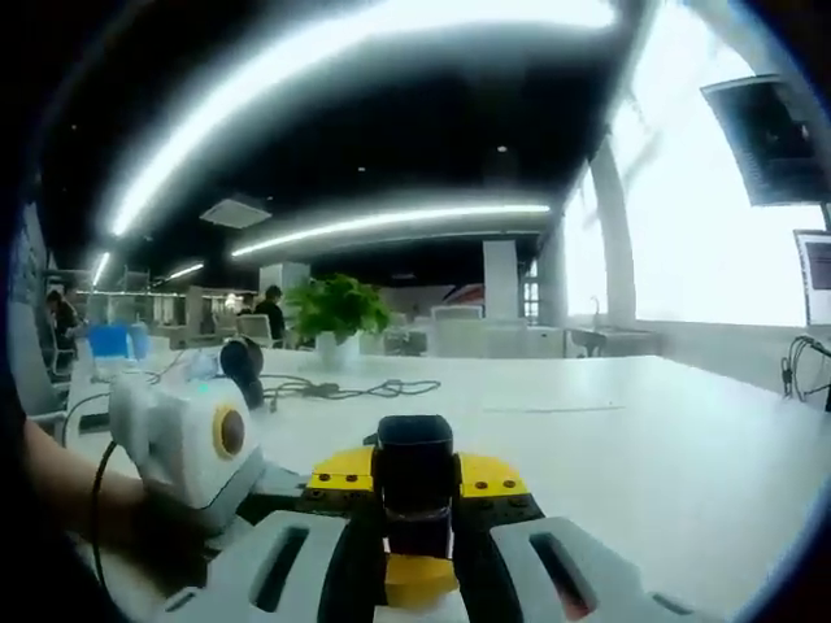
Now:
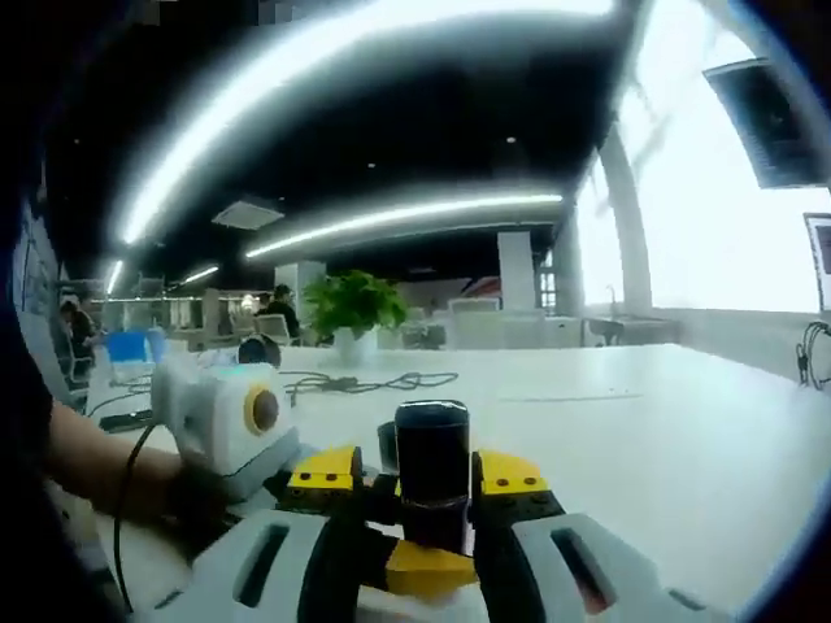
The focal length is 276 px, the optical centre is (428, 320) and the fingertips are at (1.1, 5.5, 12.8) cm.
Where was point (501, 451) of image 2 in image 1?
[481, 453]
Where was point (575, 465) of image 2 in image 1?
[558, 474]
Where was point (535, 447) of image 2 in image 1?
[517, 454]
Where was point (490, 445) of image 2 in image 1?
[470, 449]
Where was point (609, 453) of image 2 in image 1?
[592, 463]
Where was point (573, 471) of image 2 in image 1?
[556, 481]
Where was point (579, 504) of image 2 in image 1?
[561, 508]
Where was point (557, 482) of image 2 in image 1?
[540, 490]
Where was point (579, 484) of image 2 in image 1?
[563, 493]
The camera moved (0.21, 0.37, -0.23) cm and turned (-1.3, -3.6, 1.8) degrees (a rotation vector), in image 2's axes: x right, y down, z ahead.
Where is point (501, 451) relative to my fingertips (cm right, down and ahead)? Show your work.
Match in image 1: (481, 453)
Lens distortion: too large to triangulate
Depth by eye ~ 30.3 cm
Right of the camera ~ 9.1 cm
Down from the camera ~ 16.1 cm
From the fingertips = (right, down, depth) - fingertips = (9.1, 16.1, 30.3) - (1.1, 5.5, 12.8) = (8.0, 10.6, 17.5) cm
Would the fingertips close on that exact spot? no
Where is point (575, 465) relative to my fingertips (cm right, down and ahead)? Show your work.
Match in image 1: (558, 474)
Lens distortion: too large to triangulate
Depth by eye ~ 24.1 cm
Right of the camera ~ 16.3 cm
Down from the camera ~ 16.0 cm
From the fingertips = (right, down, depth) - fingertips = (16.3, 16.0, 24.1) - (1.1, 5.5, 12.8) = (15.2, 10.5, 11.3) cm
Would the fingertips close on that exact spot? no
